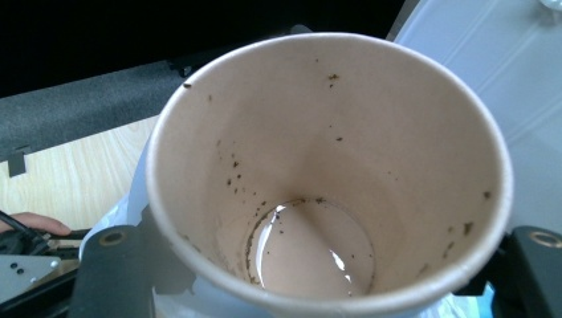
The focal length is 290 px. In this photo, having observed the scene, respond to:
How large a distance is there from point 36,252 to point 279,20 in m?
1.594

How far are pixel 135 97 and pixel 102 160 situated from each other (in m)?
1.149

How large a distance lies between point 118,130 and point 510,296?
571 millimetres

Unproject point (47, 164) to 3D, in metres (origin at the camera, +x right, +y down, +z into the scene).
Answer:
(-0.373, 0.010, 0.457)

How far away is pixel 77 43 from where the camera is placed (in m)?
1.270

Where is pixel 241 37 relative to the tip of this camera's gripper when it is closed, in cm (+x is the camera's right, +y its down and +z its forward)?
(-22.2, -67.5, 147.6)

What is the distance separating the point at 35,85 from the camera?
134.7 centimetres

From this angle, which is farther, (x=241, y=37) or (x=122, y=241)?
(x=241, y=37)

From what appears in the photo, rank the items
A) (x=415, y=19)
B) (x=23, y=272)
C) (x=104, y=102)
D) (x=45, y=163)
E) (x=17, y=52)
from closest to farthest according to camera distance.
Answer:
(x=415, y=19)
(x=23, y=272)
(x=45, y=163)
(x=17, y=52)
(x=104, y=102)

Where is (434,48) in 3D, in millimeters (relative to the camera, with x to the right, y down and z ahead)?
(96, -69, 179)

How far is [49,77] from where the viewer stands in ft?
4.415

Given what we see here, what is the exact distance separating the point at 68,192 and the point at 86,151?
3.11 inches

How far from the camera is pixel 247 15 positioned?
1.501 meters

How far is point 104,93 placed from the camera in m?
1.470

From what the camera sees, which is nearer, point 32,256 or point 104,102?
point 32,256

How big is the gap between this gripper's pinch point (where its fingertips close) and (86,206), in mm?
434

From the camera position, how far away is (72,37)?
4.082 feet

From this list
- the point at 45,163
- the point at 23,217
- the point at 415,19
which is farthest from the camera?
the point at 45,163

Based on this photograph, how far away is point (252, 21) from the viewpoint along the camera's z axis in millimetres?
1541

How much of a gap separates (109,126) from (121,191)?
1101 millimetres

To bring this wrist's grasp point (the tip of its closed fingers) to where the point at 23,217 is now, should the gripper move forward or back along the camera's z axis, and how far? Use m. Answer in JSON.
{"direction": "forward", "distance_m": 0.183}

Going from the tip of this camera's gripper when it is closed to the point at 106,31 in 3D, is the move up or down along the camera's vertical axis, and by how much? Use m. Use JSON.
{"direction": "up", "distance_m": 0.578}

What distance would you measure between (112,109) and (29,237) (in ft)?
4.354

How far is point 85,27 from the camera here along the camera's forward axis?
1229mm

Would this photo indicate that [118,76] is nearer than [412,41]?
No

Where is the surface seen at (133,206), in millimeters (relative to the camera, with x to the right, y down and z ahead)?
(-86, 28, 168)

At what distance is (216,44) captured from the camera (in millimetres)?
1564
